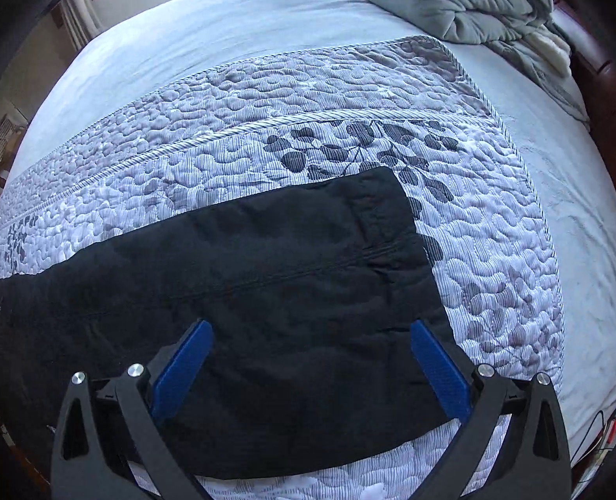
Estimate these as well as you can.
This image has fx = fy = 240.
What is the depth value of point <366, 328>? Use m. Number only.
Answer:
0.138
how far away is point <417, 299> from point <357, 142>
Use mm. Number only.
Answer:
147
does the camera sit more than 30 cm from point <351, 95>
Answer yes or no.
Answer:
no
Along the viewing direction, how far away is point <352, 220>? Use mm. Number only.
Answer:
161
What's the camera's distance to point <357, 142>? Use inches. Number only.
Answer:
8.0
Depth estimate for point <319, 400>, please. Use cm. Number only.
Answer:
12.5
